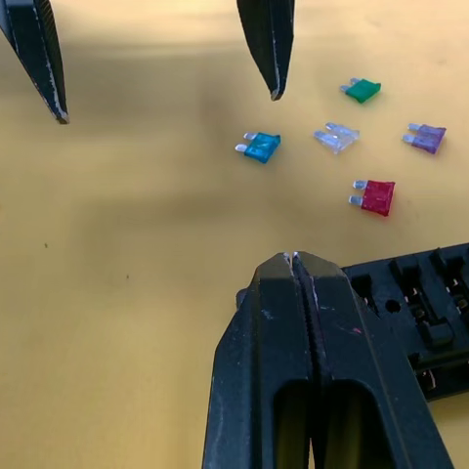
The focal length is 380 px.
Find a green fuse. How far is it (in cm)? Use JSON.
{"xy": [361, 90], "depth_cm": 22.4}
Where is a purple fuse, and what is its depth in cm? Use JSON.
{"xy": [428, 137], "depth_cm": 20.2}
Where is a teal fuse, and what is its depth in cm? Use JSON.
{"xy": [263, 144], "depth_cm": 19.4}
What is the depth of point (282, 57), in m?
0.139
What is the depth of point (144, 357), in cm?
13.6
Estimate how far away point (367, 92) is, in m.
0.223
